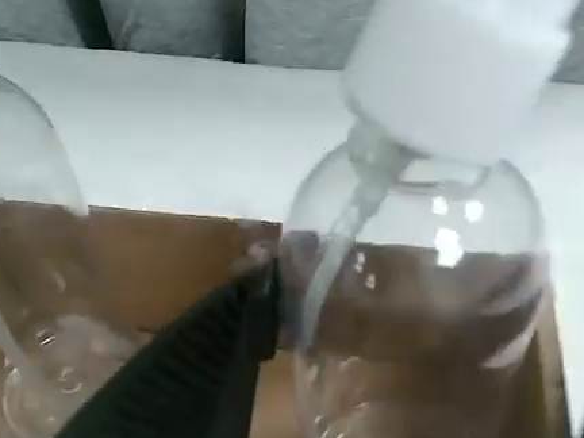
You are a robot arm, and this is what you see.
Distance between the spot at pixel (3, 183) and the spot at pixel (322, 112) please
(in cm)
17.3 cm
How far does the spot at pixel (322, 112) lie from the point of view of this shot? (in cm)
27.4 cm
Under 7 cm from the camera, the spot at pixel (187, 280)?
no
